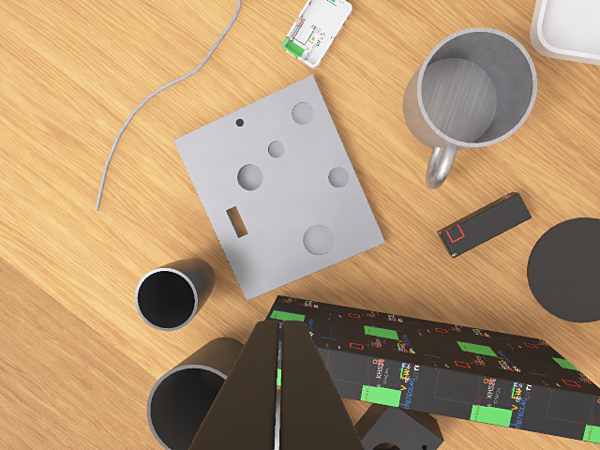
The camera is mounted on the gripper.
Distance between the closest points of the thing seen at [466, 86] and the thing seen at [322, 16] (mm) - 78 millimetres
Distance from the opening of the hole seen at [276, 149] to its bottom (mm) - 5 millimetres
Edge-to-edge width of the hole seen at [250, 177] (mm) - 25 millimetres
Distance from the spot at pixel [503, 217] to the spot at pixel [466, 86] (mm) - 123 millimetres
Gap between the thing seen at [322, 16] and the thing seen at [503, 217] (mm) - 190 millimetres
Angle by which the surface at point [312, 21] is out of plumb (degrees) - 90°
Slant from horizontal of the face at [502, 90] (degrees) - 90°
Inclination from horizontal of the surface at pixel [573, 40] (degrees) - 0°
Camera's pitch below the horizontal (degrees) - 82°
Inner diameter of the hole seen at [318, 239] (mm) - 29 millimetres
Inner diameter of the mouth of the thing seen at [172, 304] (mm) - 49 millimetres
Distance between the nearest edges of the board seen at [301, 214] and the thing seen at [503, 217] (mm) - 49 millimetres
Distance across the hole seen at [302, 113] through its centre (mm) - 21 millimetres
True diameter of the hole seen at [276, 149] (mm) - 15 millimetres
